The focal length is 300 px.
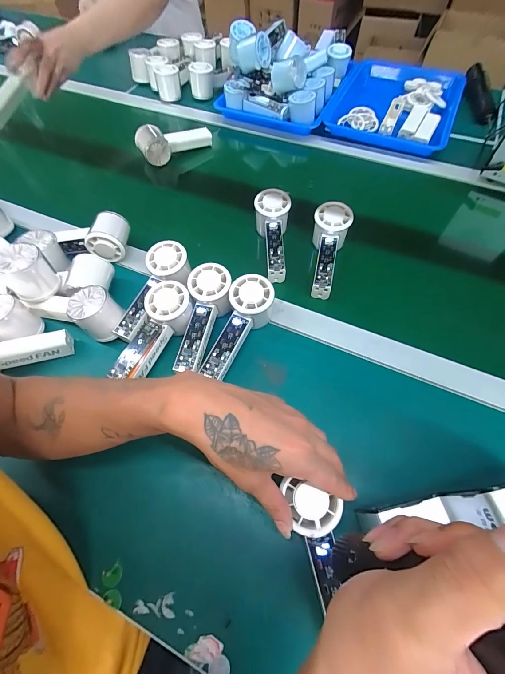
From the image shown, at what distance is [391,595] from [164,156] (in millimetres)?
741

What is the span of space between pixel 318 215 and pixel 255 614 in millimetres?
490

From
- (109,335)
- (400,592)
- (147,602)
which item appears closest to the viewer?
(400,592)

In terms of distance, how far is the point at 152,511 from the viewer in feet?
1.071

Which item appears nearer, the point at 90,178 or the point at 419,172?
the point at 419,172

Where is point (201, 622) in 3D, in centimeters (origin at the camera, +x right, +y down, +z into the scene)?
(-4.7, 26.1, 27.9)

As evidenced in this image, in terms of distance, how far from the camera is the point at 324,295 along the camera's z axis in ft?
1.468

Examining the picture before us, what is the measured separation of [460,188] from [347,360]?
0.476 m

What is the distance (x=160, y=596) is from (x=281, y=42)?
1009 millimetres

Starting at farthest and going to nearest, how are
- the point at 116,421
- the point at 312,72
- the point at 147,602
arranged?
the point at 312,72, the point at 147,602, the point at 116,421

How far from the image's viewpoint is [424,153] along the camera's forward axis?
619mm

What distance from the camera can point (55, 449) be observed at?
28.4cm

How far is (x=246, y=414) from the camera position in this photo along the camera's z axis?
234mm

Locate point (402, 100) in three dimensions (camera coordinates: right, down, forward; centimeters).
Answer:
(33.0, -52.1, 67.1)

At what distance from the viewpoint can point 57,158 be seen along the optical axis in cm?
80.1

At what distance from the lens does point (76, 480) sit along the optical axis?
33.4 centimetres

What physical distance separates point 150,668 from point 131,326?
1.342 ft

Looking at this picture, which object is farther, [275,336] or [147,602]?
[275,336]

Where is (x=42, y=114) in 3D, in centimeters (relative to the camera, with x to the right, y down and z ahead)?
(-58.5, -62.1, 85.1)

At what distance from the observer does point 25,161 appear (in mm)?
804

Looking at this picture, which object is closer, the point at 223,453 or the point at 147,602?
the point at 223,453

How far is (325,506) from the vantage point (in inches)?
10.62

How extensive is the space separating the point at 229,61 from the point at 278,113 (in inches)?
10.09
